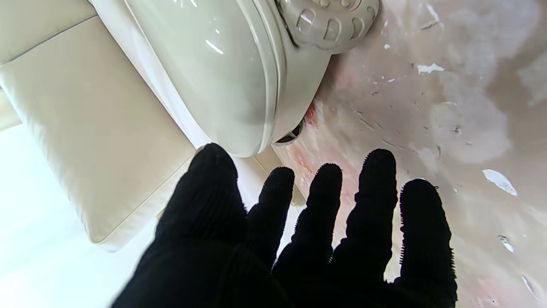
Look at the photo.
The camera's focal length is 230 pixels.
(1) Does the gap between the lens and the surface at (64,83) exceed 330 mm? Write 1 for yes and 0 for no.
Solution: 1
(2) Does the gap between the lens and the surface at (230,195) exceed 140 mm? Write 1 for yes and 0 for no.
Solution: 0
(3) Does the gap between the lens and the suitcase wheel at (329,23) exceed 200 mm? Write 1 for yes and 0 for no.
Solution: 0
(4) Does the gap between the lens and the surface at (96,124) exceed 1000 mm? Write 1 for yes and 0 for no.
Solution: 0
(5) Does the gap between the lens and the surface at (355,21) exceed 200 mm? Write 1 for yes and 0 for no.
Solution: 0
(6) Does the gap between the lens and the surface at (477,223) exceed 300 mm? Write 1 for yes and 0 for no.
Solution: 0
